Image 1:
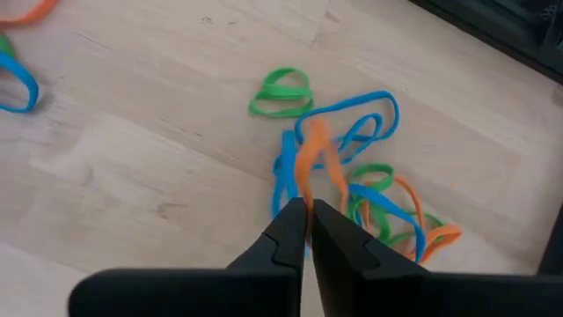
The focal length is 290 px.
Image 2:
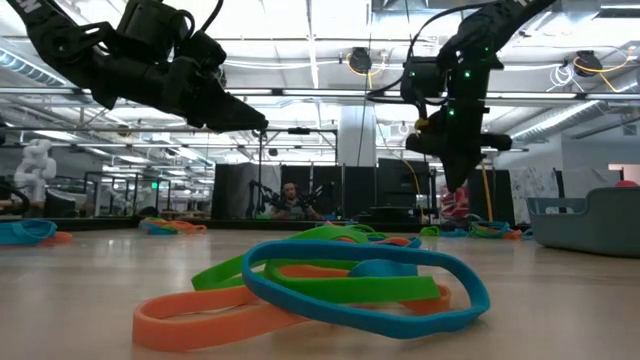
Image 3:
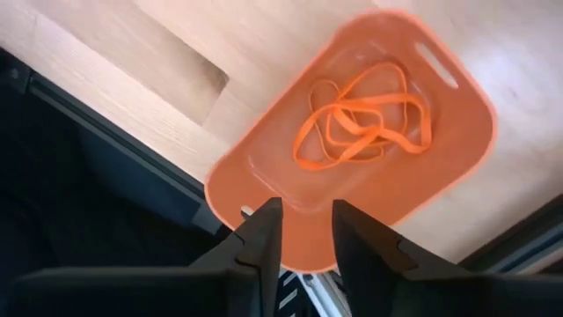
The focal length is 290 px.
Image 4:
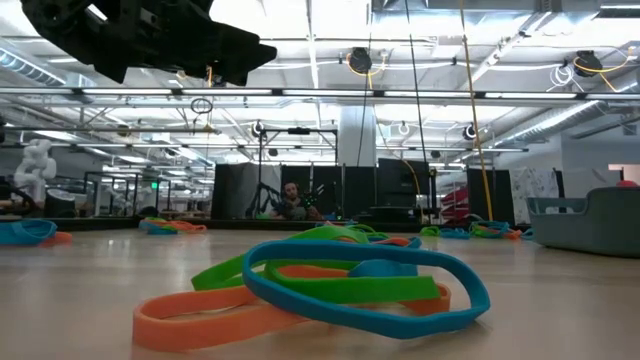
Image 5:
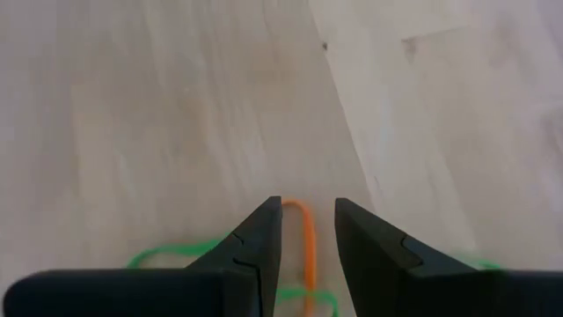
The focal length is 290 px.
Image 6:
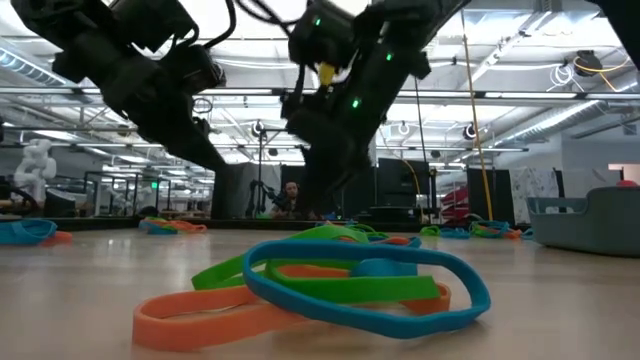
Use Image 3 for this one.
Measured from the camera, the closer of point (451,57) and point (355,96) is point (451,57).
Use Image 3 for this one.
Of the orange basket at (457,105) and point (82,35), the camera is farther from point (82,35).
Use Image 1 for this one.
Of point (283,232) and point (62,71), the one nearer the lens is point (283,232).
